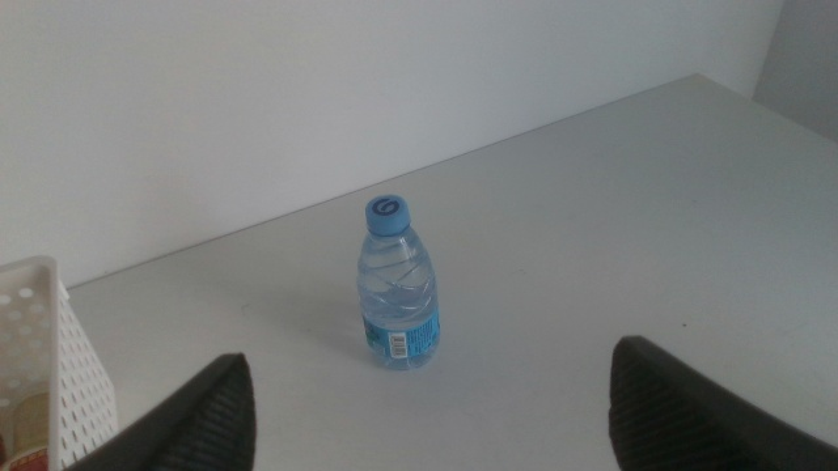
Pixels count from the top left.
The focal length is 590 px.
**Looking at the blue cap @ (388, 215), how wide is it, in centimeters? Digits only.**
3.0

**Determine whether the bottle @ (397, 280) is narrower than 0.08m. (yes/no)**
Yes.

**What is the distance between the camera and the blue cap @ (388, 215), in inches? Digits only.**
16.6

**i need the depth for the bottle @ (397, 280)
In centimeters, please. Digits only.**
44.7

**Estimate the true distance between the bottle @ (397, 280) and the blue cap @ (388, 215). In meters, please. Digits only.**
0.055

